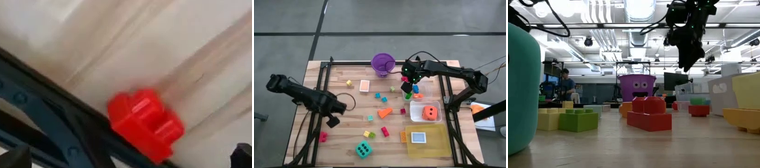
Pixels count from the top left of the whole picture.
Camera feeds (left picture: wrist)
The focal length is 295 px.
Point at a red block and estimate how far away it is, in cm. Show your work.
Position in the image: (145, 123)
Edge pixels: (114, 94), (174, 142)
Size in the image = sqrt((174 - 114)^2 + (142 - 94)^2) = 77 px
Real size ≈ 6.5 cm
Distance = focal length * real size / size in the image = 295 * 6.5 / 77 = 24.9 cm
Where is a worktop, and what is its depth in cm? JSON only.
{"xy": [246, 20], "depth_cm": 20.5}
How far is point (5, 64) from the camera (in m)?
0.208
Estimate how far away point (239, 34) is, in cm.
21.2
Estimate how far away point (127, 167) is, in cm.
30.3
